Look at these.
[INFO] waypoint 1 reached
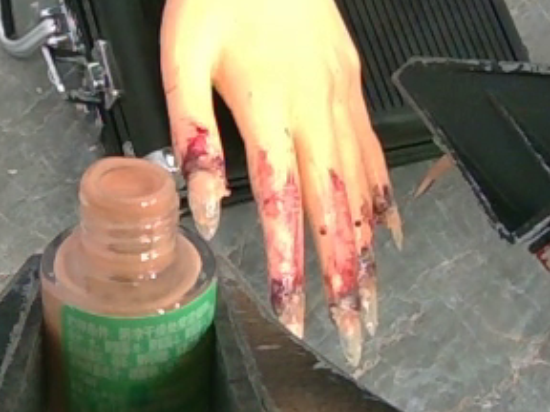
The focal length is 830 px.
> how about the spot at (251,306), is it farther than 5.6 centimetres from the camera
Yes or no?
Yes
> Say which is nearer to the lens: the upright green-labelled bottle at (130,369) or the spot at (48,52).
The upright green-labelled bottle at (130,369)
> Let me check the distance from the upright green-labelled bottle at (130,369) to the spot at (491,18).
34.9 centimetres
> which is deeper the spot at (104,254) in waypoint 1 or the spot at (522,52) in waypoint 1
The spot at (522,52) in waypoint 1
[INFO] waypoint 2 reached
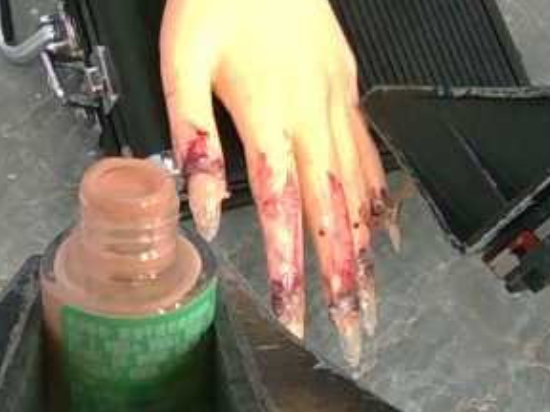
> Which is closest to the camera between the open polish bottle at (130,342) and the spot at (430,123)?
The open polish bottle at (130,342)
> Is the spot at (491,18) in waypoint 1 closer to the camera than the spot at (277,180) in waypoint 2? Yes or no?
No
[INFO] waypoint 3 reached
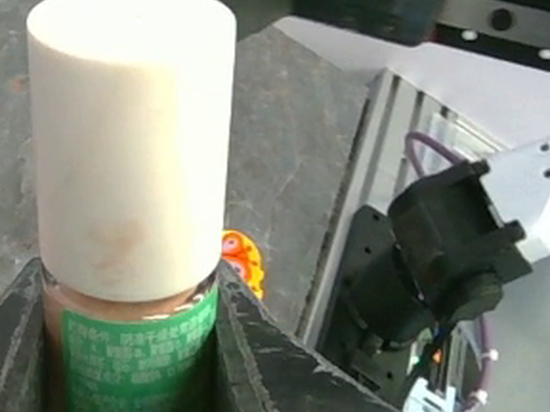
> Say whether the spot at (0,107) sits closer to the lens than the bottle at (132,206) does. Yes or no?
No
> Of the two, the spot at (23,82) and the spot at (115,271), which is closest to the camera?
The spot at (115,271)
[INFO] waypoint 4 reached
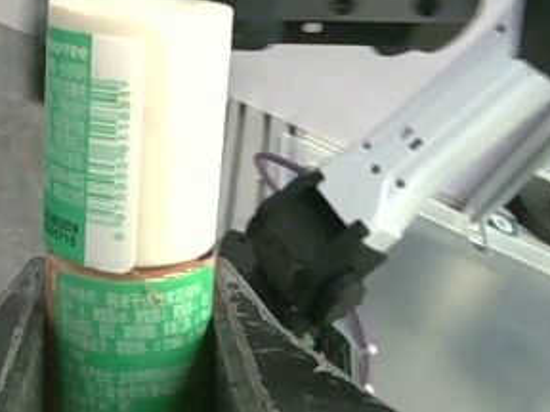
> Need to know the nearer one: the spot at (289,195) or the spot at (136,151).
The spot at (136,151)
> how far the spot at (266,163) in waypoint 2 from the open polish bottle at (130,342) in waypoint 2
20.9 centimetres
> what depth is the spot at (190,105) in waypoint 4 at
9.7 centimetres
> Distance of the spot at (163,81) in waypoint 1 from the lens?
33.7 centimetres
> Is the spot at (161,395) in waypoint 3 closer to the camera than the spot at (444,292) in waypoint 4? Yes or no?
Yes
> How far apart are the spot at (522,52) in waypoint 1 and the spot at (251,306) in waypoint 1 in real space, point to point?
33.1 centimetres
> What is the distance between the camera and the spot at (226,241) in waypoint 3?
57.5 centimetres
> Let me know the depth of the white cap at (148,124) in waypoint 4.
9.5 centimetres
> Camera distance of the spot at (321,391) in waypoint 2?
9.1 centimetres
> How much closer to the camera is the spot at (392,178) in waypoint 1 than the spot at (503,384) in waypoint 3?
23.9 centimetres
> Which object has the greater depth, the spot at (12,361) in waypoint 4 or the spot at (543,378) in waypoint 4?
The spot at (543,378) in waypoint 4
